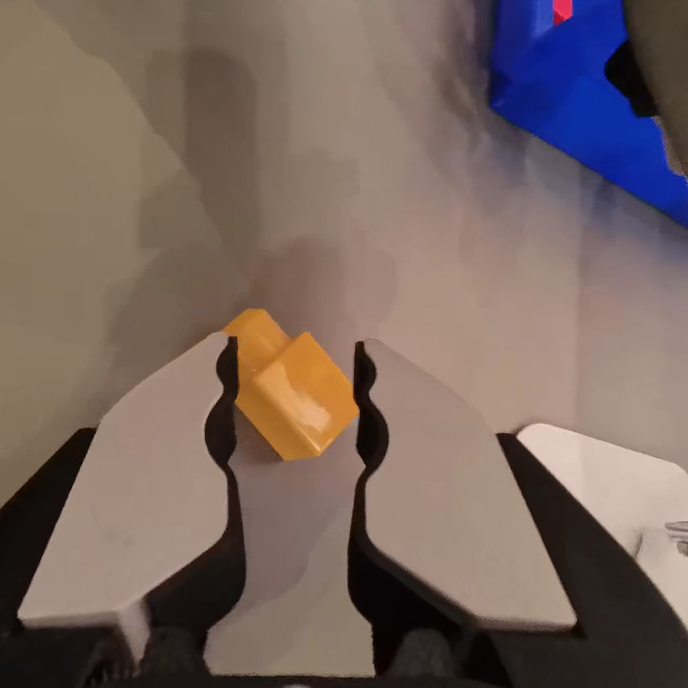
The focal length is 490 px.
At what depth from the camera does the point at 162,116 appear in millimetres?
215

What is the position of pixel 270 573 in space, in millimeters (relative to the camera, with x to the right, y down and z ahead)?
(-30, 92, 188)

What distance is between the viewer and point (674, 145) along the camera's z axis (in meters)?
0.123

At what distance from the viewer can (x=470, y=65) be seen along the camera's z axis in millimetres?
335

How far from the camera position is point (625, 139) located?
33.9cm

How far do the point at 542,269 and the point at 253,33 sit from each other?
210mm

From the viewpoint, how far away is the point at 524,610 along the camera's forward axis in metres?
0.065

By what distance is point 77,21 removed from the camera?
207 millimetres

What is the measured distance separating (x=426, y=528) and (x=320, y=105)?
24.2cm

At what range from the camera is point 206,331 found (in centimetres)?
20.1

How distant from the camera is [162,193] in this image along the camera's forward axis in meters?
0.207

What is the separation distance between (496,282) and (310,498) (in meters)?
0.168

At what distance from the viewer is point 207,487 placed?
0.078m

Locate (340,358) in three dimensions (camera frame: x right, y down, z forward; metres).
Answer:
(-0.003, 0.008, 0.230)

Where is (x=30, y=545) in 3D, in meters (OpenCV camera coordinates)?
(-0.046, 0.029, 0.066)
